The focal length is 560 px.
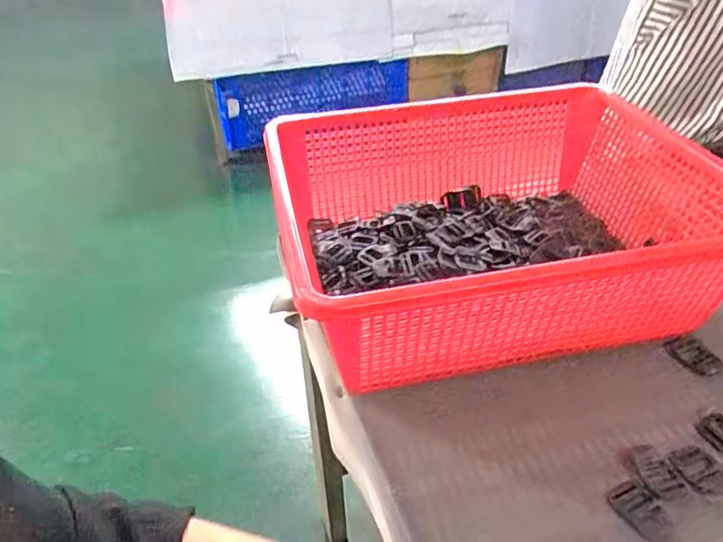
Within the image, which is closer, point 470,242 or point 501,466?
point 501,466

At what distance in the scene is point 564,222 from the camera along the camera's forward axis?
2.094 ft

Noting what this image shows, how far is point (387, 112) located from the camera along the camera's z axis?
62.1 cm

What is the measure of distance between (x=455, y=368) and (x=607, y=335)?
134 millimetres

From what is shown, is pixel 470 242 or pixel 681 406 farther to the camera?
pixel 470 242

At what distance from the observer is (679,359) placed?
48.0 cm

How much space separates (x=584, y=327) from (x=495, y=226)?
0.640 ft

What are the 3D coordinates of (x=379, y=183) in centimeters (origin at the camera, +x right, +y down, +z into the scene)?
(2.2, -10.6, 68.2)

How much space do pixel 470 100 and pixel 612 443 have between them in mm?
404

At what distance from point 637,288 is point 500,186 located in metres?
0.302

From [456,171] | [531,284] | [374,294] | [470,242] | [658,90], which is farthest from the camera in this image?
[658,90]

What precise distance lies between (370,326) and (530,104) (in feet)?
1.346

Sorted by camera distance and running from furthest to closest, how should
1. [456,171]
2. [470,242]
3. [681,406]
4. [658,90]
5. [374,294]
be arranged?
[658,90]
[456,171]
[470,242]
[681,406]
[374,294]

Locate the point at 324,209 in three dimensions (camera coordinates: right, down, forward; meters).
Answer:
(-0.047, -0.079, 0.718)

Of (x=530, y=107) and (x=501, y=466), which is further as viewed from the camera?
(x=530, y=107)

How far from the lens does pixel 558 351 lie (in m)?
0.476

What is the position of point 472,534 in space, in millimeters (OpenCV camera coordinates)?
(74, 174, 374)

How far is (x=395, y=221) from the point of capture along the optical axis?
2.078ft

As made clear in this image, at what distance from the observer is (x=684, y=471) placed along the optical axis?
399 millimetres

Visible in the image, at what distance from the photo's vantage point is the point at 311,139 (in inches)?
24.48

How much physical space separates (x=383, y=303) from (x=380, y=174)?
0.338 m

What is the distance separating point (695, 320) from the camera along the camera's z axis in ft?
1.601

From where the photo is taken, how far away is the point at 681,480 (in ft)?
1.293
